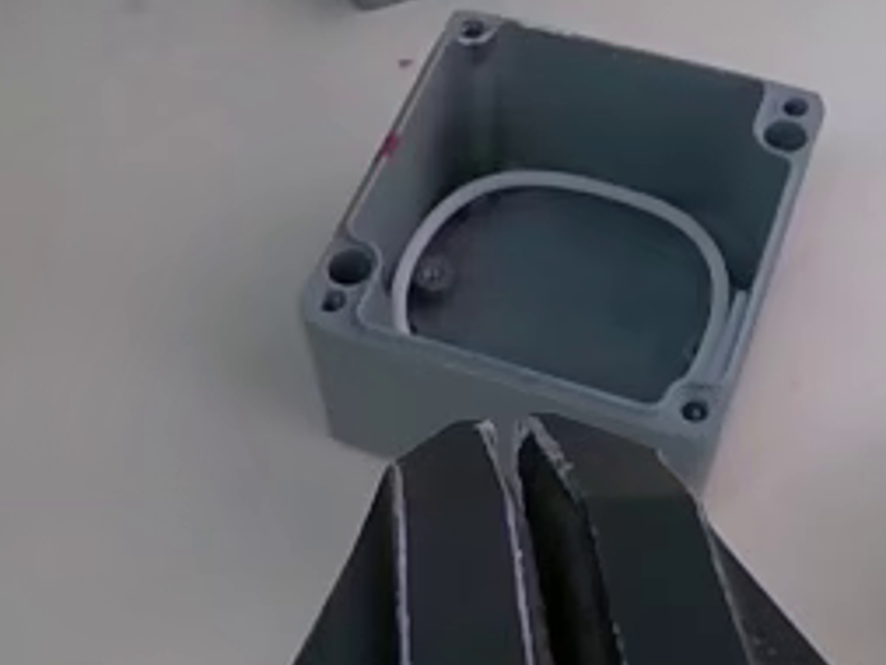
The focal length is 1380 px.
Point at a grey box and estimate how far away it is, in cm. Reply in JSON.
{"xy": [562, 232], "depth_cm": 27.3}
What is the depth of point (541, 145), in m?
0.27
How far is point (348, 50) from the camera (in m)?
0.32
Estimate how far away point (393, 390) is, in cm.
23.4
